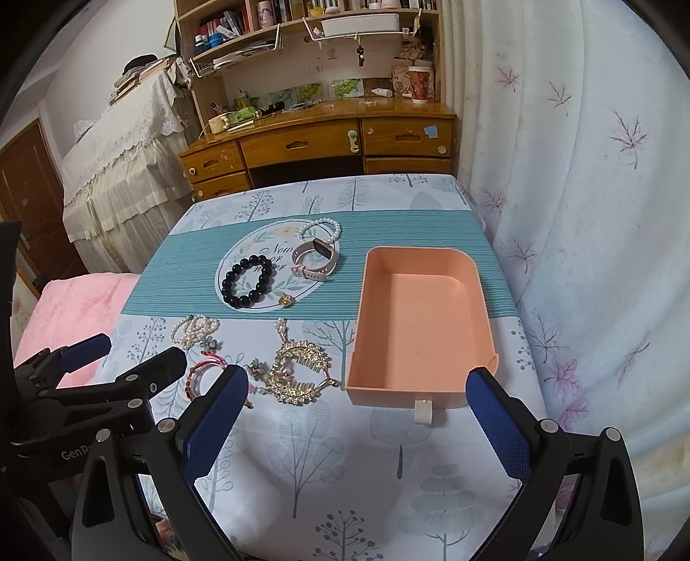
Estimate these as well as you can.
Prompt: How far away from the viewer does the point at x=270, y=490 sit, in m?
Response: It's 0.190 m away.

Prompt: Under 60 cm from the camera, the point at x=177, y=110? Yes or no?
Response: no

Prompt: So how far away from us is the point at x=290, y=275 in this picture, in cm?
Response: 36.5 cm, roughly.

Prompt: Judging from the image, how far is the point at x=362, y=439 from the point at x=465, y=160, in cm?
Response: Straight line: 86.3 cm.

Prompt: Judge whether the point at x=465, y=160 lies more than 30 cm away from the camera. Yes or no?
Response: yes

